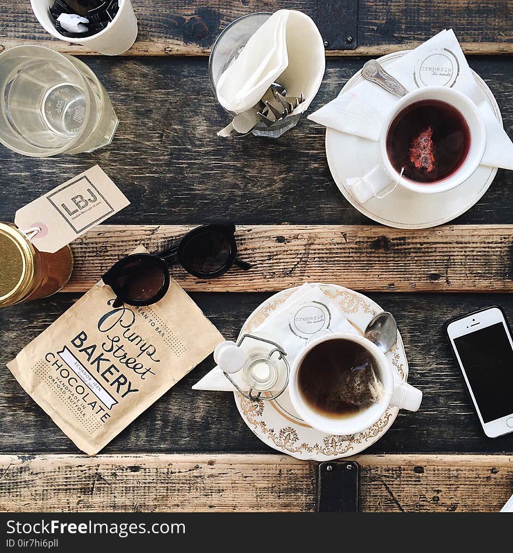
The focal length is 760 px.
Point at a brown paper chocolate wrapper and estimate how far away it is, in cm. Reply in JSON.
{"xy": [112, 361], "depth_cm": 77.1}
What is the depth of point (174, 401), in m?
0.774
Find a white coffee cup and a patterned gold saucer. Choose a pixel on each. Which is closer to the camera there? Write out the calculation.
White coffee cup: pixel (389, 172), depth: about 66.2 cm
Patterned gold saucer: pixel (283, 411), depth: about 74.5 cm
Comparison: 66.2 < 74.5
Closer to the camera: white coffee cup
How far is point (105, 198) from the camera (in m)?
0.742
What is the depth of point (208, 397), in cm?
77.4
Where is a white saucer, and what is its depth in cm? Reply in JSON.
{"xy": [401, 198], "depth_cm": 72.4}
